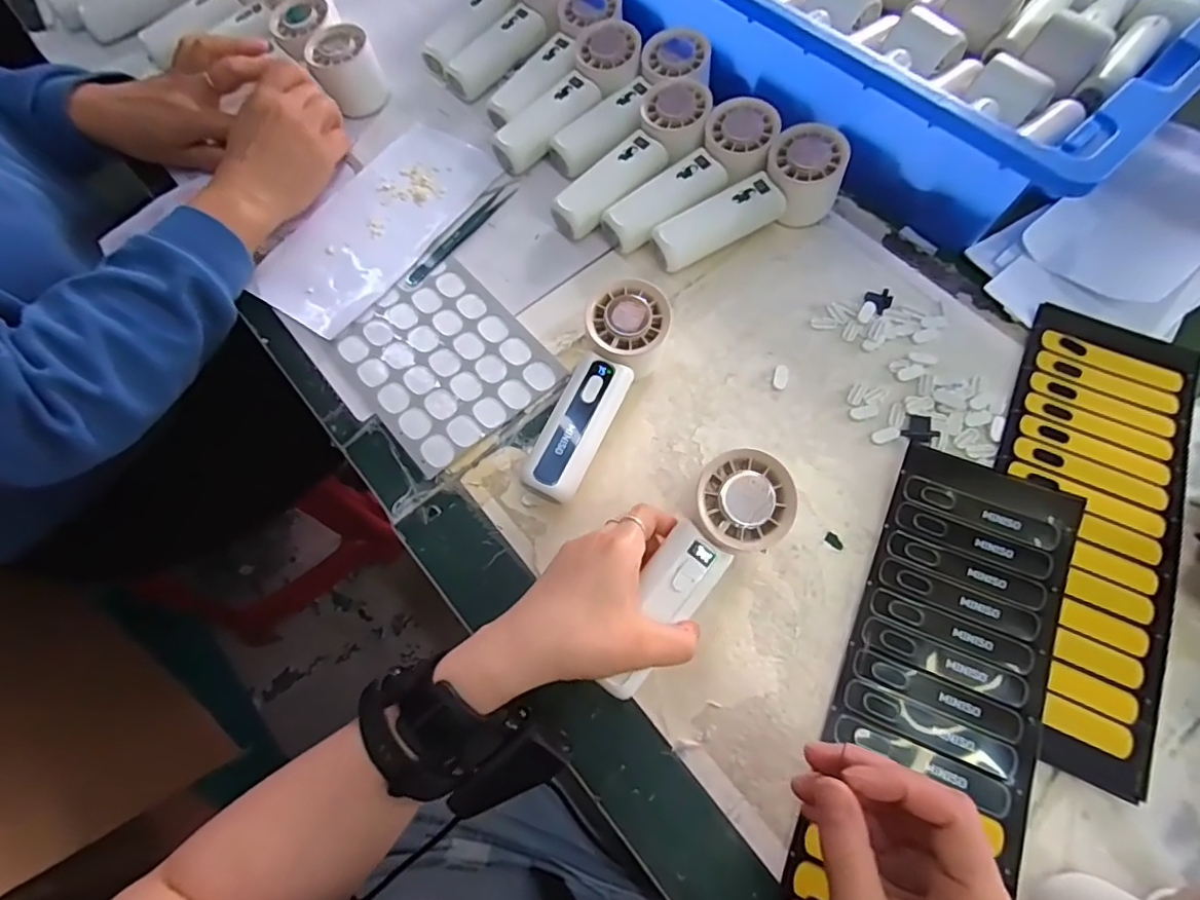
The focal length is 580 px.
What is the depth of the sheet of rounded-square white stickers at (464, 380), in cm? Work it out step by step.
Opposite edges: (392, 287), (501, 426)
Actual size ≈ 13.2 cm
Size in pixels = √((501 - 392)² + (426 - 287)²) = 177 px
Distance from the camera = focal length × actual size / size in pixels = 580 × 13.2 / 177 = 43.3 cm
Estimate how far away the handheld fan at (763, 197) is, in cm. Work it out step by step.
Opposite edges: (668, 272), (846, 139)
Actual size ≈ 17.1 cm
Size in pixels = √((846 - 668)² + (272 - 139)²) = 222 px
Distance from the camera = focal length × actual size / size in pixels = 580 × 17.1 / 222 = 44.7 cm
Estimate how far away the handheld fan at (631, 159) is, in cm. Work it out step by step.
Opposite edges: (702, 85), (570, 237)
Actual size ≈ 16.3 cm
Size in pixels = √((702 - 570)² + (237 - 85)²) = 201 px
Distance from the camera = focal length × actual size / size in pixels = 580 × 16.3 / 201 = 47.0 cm
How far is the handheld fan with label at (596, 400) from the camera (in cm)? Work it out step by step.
Opposite edges: (644, 280), (554, 500)
Actual size ≈ 16.2 cm
Size in pixels = √((644 - 554)² + (500 - 280)²) = 238 px
Distance from the camera = focal length × actual size / size in pixels = 580 × 16.2 / 238 = 39.5 cm
